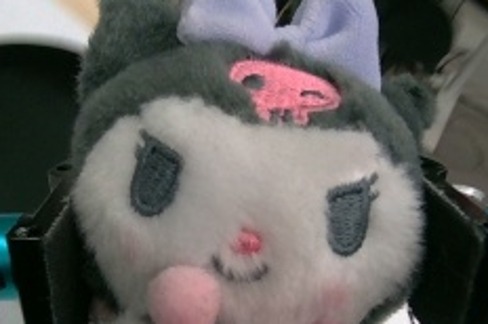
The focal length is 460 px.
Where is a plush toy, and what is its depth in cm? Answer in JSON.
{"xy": [245, 205], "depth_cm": 7.4}
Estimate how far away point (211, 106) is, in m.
0.080
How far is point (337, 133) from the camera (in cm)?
8.0
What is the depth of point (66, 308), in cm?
8.3
